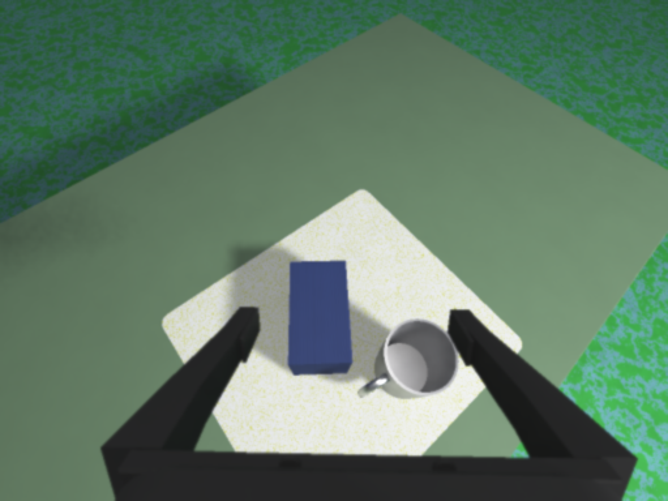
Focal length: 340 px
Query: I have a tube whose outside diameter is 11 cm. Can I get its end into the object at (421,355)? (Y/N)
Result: N.
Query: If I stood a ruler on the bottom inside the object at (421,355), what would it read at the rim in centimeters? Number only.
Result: 10
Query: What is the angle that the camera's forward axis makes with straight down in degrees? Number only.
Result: 28
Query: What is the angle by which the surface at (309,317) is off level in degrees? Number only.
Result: 0
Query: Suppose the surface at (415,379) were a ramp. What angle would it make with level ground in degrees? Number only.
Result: 0
